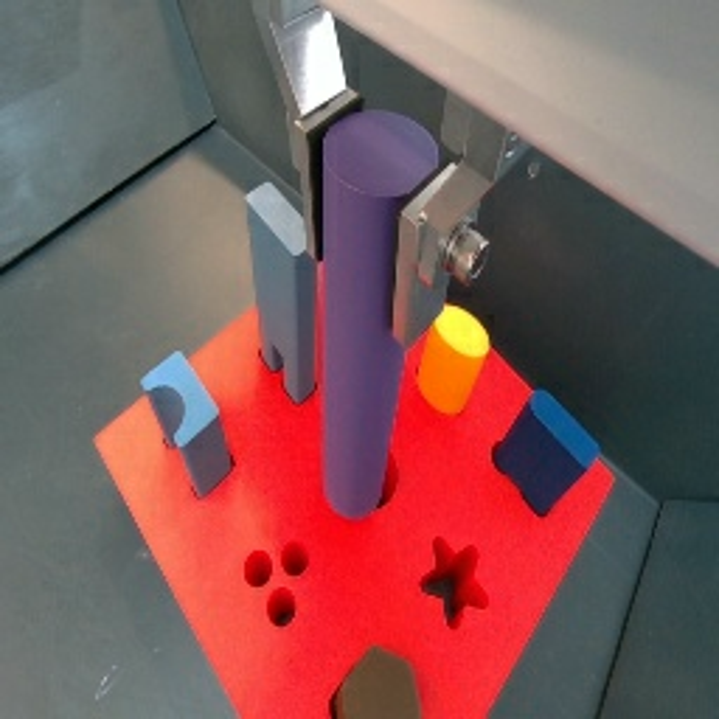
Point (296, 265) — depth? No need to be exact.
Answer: 20 cm
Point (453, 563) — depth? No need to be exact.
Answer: 26 cm
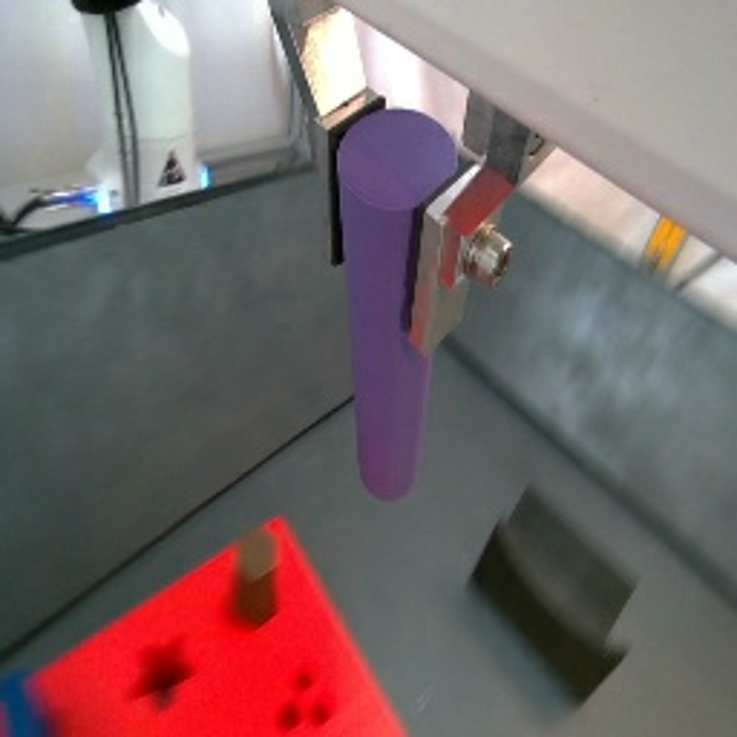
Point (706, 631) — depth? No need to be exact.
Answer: 46 cm
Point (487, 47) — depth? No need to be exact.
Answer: 7 cm
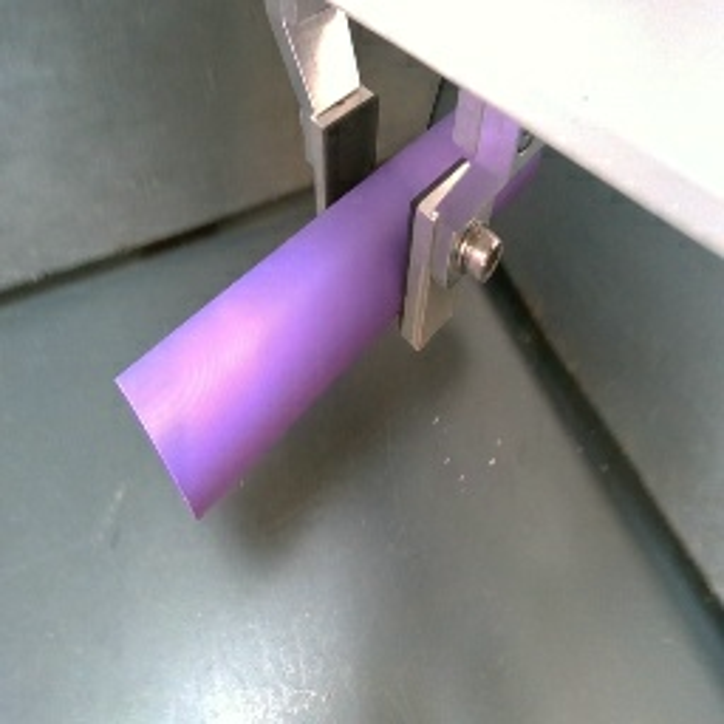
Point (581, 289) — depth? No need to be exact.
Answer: 18 cm
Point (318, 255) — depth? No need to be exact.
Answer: 13 cm
